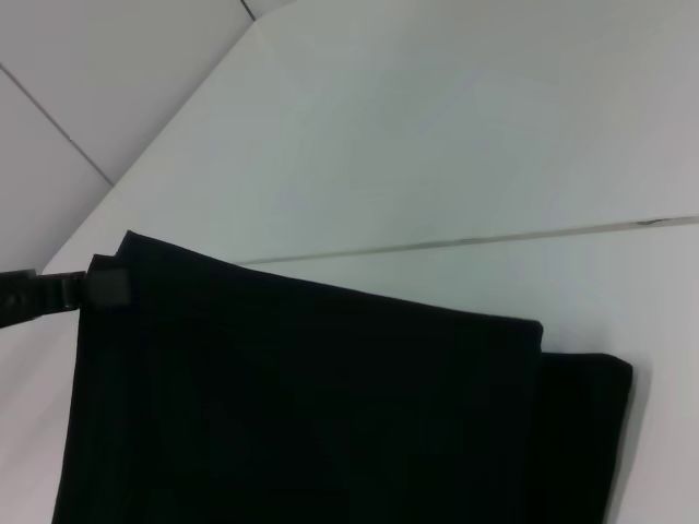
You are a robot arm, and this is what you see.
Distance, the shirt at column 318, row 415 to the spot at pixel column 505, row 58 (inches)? 15.1 in
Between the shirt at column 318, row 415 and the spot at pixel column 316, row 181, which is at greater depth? The spot at pixel column 316, row 181
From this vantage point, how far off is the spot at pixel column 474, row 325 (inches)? 13.6 in
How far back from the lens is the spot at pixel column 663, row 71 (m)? 0.450 m
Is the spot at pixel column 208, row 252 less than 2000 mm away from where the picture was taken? Yes
